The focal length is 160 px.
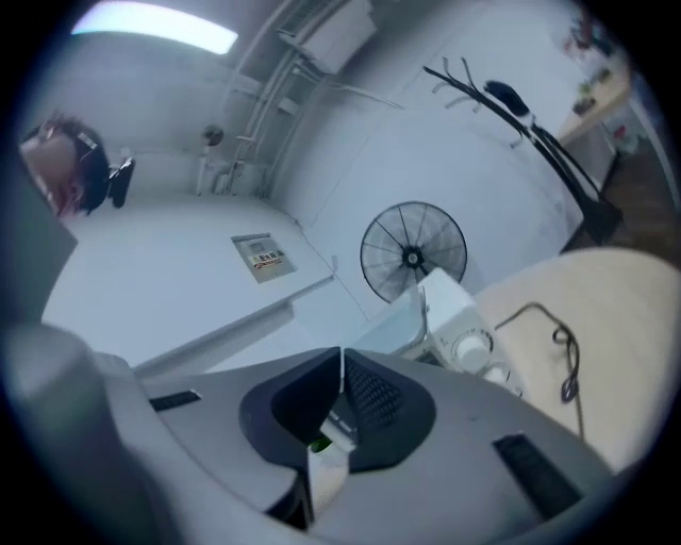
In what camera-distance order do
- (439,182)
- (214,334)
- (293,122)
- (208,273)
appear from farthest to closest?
(293,122) > (439,182) > (208,273) > (214,334)

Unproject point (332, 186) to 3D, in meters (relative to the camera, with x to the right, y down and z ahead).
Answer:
(-0.101, -0.911, 1.696)

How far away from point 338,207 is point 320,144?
0.814 m

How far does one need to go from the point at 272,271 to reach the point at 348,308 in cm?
86.0

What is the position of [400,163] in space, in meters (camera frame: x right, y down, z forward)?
(0.551, -0.971, 1.293)

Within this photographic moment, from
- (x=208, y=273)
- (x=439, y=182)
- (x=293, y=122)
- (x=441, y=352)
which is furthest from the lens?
(x=293, y=122)

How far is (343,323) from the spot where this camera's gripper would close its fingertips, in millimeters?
1490

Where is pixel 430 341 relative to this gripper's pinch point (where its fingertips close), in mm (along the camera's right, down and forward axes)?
(118, 39, 69)

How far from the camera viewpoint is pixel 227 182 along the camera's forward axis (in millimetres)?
1580

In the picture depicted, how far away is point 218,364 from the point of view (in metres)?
0.776

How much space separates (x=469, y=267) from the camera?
1202 mm

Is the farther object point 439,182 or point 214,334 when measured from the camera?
point 439,182

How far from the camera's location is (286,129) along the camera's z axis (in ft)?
5.280

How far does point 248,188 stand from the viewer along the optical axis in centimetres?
189.2

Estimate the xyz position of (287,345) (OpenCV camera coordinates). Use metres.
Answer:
(-0.423, 0.616, 1.159)

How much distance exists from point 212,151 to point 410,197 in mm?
2090

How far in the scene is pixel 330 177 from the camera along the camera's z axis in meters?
1.678

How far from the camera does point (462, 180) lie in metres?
1.073

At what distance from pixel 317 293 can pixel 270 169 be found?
5.861ft

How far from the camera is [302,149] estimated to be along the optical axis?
1727 mm

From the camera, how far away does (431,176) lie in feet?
3.918

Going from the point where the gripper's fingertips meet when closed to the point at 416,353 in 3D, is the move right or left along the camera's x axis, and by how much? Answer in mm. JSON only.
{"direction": "right", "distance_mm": 108}

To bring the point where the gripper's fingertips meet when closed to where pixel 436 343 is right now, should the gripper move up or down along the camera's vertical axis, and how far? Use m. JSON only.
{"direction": "down", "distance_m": 0.042}

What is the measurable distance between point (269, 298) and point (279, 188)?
5.441ft

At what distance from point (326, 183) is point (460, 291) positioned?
1.863 meters

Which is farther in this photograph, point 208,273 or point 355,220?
point 355,220

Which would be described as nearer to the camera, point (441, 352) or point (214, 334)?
point (441, 352)
